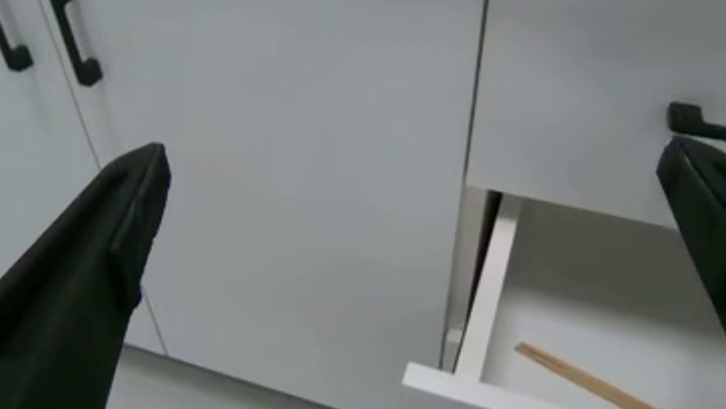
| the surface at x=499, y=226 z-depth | 56.0 centimetres. |
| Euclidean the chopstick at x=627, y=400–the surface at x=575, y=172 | 23.7 centimetres. |
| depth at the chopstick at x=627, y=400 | 59.5 centimetres. |
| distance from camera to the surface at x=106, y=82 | 59.3 centimetres. |
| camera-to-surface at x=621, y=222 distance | 73.5 centimetres. |
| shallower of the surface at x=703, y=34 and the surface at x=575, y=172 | The surface at x=703, y=34. |
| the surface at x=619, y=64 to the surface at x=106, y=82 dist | 43.5 centimetres. |
